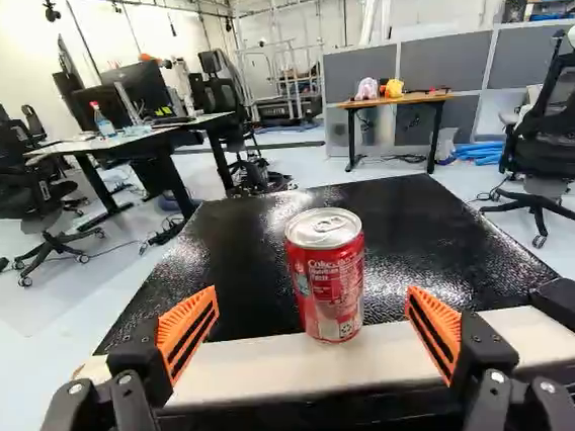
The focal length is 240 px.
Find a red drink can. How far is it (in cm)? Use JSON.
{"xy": [325, 275], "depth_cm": 16.4}
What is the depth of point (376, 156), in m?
3.099
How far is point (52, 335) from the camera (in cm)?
131.7
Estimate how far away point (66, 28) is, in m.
4.367
